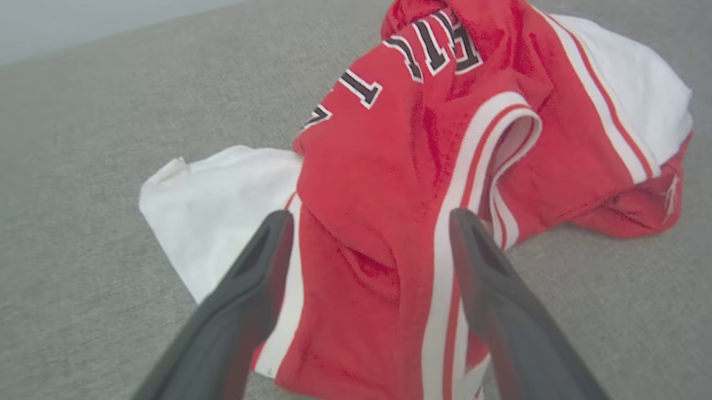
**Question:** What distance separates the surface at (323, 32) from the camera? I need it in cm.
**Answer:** 32.1 centimeters

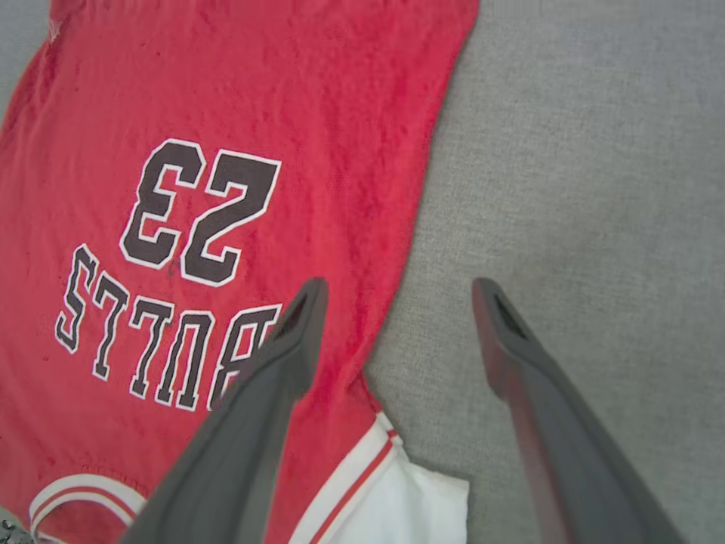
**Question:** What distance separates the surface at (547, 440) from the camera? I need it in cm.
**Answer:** 6.2 centimeters

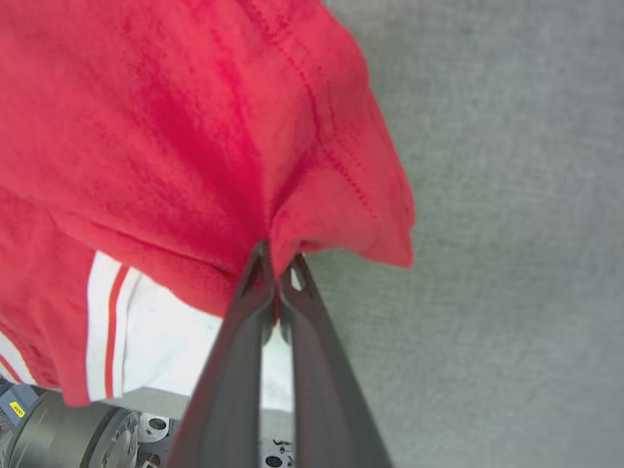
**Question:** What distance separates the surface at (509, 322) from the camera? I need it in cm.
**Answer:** 14.9 centimeters

